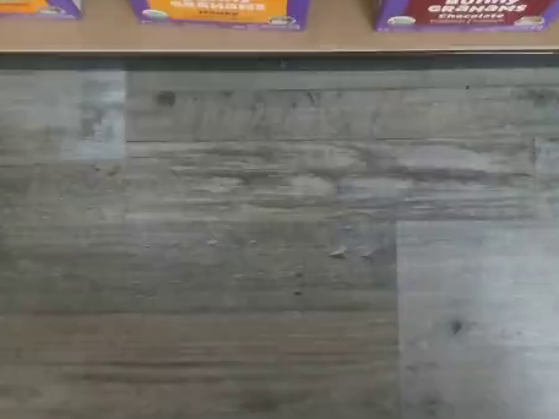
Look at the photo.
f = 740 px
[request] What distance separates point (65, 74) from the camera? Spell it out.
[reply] sixty-eight centimetres
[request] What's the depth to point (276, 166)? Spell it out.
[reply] sixty-eight centimetres
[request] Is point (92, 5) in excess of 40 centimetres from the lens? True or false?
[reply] true
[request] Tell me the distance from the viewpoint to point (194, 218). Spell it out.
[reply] sixty-seven centimetres
